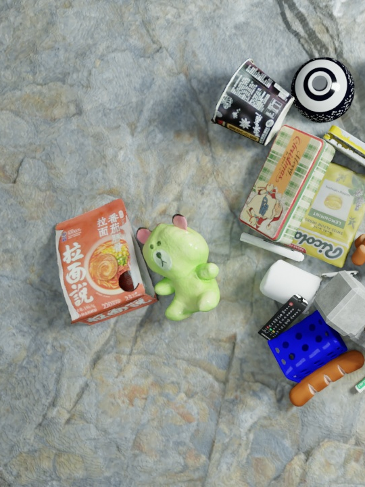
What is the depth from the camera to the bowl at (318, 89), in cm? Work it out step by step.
Edge pixels: (322, 57), (322, 122)
Actual size parallel to the image plane ≈ 12.1 cm
Size in pixels = 122 - 57 = 65 px
Focal length ≈ 620 px
Distance = focal length · actual size / size in pixels = 620 · 12.1 / 65 = 115.4 cm
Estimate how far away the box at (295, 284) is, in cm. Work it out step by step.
Edge pixels: (264, 274), (314, 295)
Actual size parallel to the image plane ≈ 10.2 cm
Size in pixels = √((314 - 264)² + (295 - 274)²) = 54 px
Distance = focal length · actual size / size in pixels = 620 · 10.2 / 54 = 117.1 cm
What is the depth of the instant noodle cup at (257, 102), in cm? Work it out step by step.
Edge pixels: (251, 59), (218, 124)
Actual size parallel to the image plane ≈ 13.5 cm
Size in pixels = √((251 - 218)² + (124 - 59)²) = 73 px
Distance = focal length · actual size / size in pixels = 620 · 13.5 / 73 = 114.7 cm
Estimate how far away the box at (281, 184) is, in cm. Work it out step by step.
Edge pixels: (311, 134), (262, 235)
Actual size parallel to the image plane ≈ 20.8 cm
Size in pixels = √((311 - 262)² + (235 - 134)²) = 112 px
Distance = focal length · actual size / size in pixels = 620 · 20.8 / 112 = 115.1 cm
